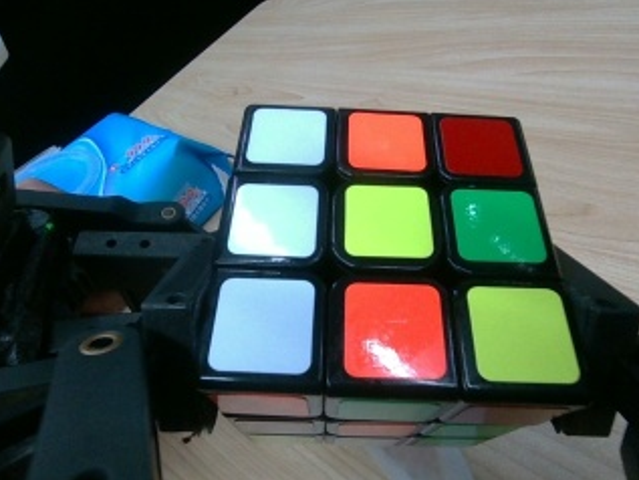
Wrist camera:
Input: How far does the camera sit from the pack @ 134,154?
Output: About 29.7 cm
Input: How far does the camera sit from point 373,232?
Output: About 8.1 cm
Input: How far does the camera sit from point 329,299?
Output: About 7.5 cm
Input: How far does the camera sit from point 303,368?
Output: About 6.8 cm
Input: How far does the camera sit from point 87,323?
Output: About 12.1 cm
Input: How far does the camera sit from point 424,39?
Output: About 37.8 cm
